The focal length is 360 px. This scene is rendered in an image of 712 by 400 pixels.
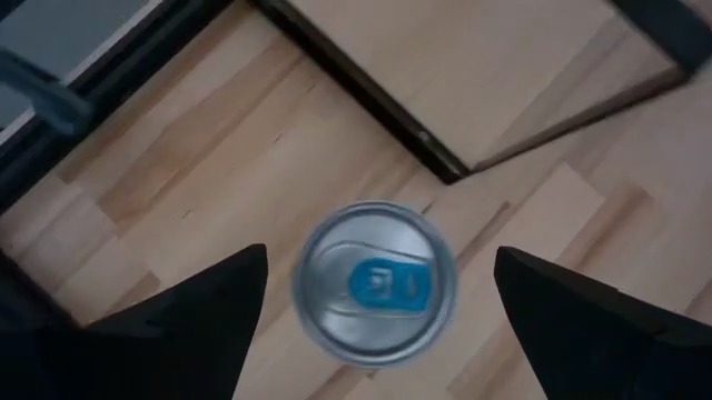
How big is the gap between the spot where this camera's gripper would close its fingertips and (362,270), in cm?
0.9

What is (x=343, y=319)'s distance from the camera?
109mm

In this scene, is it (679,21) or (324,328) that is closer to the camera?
(679,21)

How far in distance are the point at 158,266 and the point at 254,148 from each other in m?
0.101

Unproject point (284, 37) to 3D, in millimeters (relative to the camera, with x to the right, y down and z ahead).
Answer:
(-53, -119, 255)

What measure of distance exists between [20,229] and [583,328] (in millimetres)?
314

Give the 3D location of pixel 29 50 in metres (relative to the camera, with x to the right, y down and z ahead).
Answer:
(-0.218, -0.102, 0.236)

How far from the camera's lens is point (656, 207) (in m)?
0.259

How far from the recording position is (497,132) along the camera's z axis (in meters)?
0.211

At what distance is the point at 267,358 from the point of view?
0.776 feet

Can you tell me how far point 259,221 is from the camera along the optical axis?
0.244m

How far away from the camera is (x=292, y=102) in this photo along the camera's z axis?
252 mm

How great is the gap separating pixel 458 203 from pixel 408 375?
0.121 metres

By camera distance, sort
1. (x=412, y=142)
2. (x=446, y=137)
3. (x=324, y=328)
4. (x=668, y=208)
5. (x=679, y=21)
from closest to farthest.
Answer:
(x=679, y=21) → (x=324, y=328) → (x=446, y=137) → (x=412, y=142) → (x=668, y=208)

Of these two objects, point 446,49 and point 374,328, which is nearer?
point 374,328

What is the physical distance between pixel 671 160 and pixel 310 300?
0.968ft

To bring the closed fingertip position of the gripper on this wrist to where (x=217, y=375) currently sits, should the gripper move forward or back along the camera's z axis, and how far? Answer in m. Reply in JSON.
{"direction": "back", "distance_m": 0.037}

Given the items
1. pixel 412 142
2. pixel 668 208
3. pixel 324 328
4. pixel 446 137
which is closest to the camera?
pixel 324 328

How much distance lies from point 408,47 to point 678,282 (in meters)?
0.252

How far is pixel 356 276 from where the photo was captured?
11.0 centimetres

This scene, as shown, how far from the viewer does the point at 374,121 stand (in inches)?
9.97

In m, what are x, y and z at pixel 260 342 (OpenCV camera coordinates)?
(-0.064, 0.092, 0.237)

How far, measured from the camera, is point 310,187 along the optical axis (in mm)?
248

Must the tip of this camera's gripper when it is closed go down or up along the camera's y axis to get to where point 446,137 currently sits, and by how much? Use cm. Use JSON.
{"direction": "up", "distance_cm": 5.8}

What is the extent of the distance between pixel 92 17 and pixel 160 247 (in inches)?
6.46

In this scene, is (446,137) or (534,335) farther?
(446,137)

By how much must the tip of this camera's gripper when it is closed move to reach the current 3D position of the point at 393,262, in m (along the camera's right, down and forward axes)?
(0.001, -0.001, 0.002)
